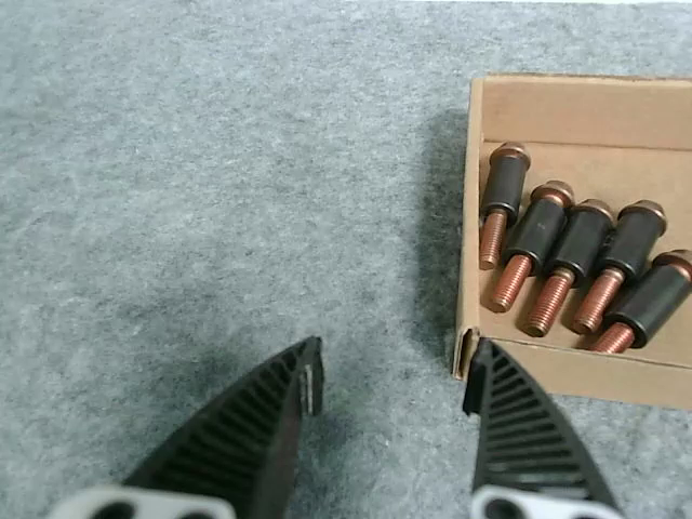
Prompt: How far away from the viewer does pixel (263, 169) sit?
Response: 28.4 centimeters.

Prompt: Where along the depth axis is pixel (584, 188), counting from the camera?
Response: 25.7 centimeters.

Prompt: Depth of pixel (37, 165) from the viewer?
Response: 29.9 centimeters.

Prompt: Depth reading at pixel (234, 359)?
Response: 20.9 centimeters.

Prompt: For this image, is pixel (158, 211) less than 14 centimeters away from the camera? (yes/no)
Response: No.

